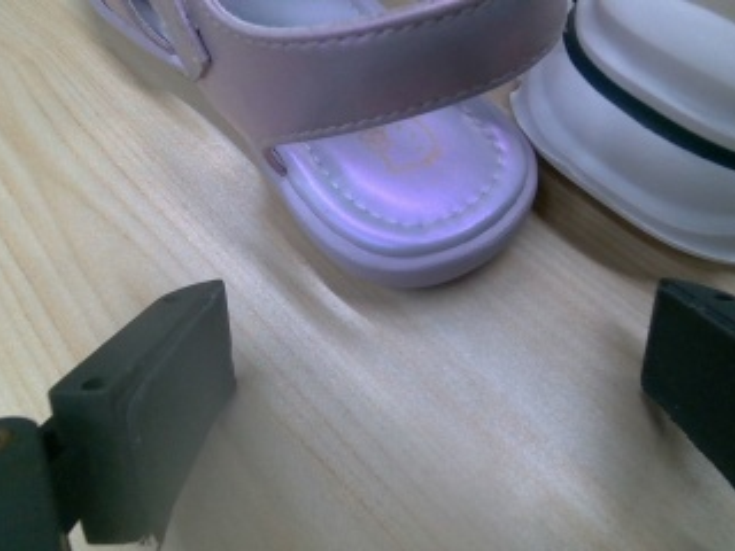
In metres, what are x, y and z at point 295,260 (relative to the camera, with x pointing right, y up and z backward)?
(-0.016, 0.003, -0.116)

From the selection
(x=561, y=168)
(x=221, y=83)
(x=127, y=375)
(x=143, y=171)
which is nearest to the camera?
(x=127, y=375)

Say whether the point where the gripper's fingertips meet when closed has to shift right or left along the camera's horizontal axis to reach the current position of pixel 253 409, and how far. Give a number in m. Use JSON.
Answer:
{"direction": "left", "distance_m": 0.037}

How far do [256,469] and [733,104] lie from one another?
107 millimetres

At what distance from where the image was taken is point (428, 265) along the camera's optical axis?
10.0 centimetres

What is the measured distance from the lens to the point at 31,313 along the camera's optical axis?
0.114 meters

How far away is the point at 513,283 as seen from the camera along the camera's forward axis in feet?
0.360

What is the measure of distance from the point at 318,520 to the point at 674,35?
0.348ft

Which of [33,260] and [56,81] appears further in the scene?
[56,81]

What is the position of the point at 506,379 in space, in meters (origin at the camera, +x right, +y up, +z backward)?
(0.028, -0.021, -0.100)

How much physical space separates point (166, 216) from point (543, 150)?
0.091 metres

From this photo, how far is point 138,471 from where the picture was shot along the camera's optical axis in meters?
0.063

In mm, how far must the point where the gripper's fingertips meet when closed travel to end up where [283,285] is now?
33

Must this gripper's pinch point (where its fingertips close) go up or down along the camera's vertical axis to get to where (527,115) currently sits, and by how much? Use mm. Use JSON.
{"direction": "up", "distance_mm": 43}

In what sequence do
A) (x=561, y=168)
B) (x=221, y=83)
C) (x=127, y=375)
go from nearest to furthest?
(x=127, y=375), (x=221, y=83), (x=561, y=168)

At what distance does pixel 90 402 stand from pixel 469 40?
0.067 meters

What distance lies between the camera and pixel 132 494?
6.3cm

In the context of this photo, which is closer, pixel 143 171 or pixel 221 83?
pixel 221 83

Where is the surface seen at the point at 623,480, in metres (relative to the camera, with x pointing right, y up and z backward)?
(0.047, -0.038, -0.090)

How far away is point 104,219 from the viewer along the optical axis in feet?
0.409

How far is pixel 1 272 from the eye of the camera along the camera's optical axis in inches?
4.70

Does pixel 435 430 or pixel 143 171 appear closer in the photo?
pixel 435 430

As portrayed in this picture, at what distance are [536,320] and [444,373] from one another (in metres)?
0.023

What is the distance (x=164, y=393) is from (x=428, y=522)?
52 mm

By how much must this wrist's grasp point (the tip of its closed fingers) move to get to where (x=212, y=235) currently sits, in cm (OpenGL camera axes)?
(-5.1, 1.6, -0.9)

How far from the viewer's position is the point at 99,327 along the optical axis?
11.1cm

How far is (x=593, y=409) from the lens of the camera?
0.315ft
